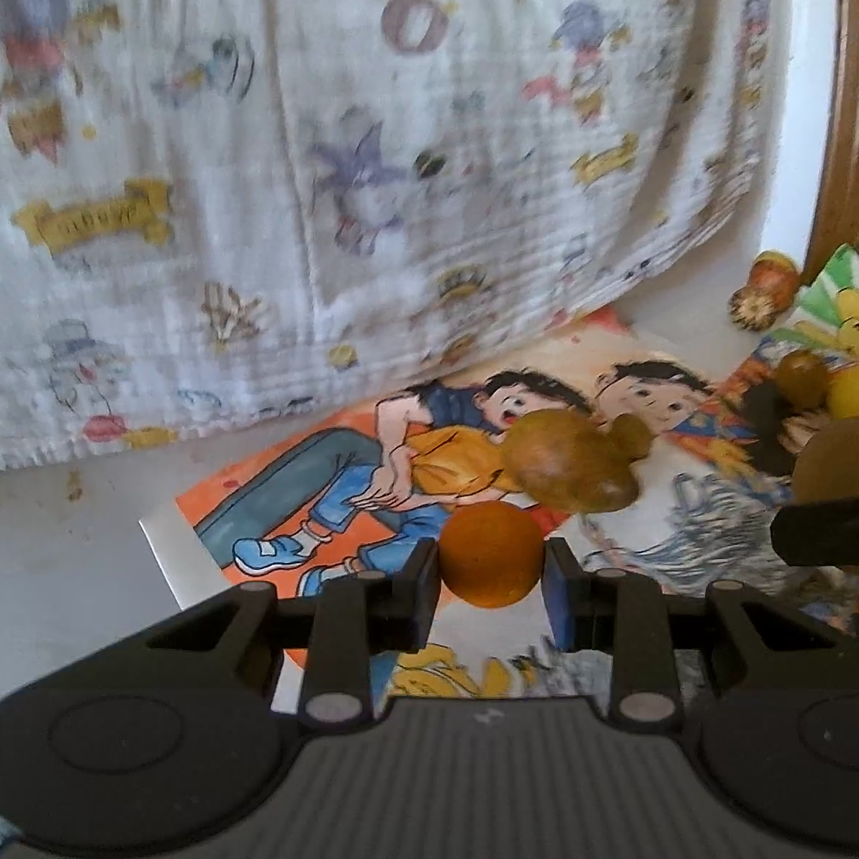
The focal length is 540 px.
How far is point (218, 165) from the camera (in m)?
0.186
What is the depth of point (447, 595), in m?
0.223
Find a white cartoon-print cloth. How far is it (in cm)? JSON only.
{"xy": [219, 178], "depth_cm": 18.9}
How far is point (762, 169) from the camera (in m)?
0.564
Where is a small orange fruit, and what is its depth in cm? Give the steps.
Position in the image: (492, 548)
Endpoints: (491, 502), (491, 608)
Apparent size = 608 - 502 = 106 px
Real size: about 3.0 cm
Distance from the camera = focal length * real size / apparent size = 540 * 3.0 / 106 = 15.3 cm
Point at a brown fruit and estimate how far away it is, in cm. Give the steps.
Position in the image: (556, 454)
Endpoints: (516, 421), (619, 509)
Apparent size = sqrt((619 - 516)^2 + (509 - 421)^2) = 135 px
Real size: about 6.9 cm
Distance from the camera = focal length * real size / apparent size = 540 * 6.9 / 135 = 27.6 cm
